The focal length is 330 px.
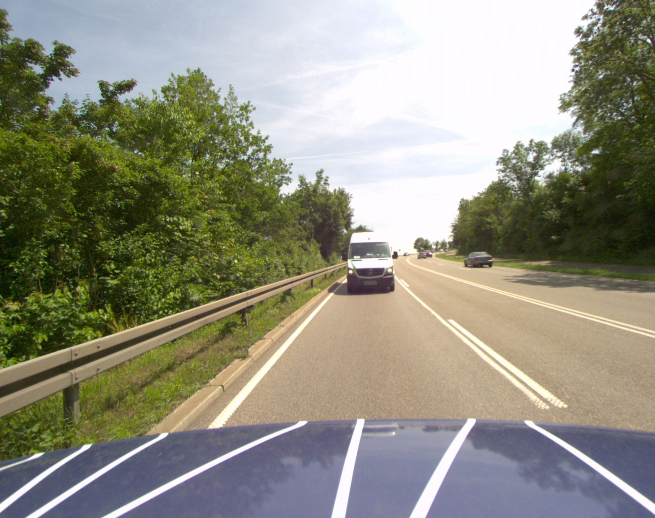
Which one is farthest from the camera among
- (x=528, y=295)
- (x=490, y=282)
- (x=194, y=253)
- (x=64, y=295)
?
(x=490, y=282)

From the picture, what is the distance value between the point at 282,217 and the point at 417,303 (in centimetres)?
1070

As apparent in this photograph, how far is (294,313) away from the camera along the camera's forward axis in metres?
8.96

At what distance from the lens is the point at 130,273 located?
717cm

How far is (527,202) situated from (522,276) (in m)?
28.7

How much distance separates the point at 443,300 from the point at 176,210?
8420 millimetres

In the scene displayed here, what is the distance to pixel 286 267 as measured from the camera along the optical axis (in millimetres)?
18023

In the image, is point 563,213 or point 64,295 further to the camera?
point 563,213

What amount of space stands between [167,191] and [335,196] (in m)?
28.2

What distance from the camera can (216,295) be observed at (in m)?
8.97

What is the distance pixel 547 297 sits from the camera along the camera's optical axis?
33.9ft

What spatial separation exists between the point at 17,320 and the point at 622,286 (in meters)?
17.5

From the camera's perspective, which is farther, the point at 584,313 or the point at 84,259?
the point at 584,313

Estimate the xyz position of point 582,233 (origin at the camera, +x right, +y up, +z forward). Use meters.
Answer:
(24.40, 2.47, 28.83)

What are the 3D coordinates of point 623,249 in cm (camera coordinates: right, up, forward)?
(2342, 76, 2347)

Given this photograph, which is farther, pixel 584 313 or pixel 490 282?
pixel 490 282

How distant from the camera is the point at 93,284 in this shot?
268 inches

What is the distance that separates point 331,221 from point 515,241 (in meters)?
31.4

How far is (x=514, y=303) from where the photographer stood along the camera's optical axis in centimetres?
950

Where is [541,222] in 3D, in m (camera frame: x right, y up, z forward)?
(24.96, 4.27, 35.52)

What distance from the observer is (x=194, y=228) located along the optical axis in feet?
29.5

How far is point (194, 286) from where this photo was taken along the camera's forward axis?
8992 mm

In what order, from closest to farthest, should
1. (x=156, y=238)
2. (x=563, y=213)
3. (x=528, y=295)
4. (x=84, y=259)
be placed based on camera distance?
(x=84, y=259) < (x=156, y=238) < (x=528, y=295) < (x=563, y=213)
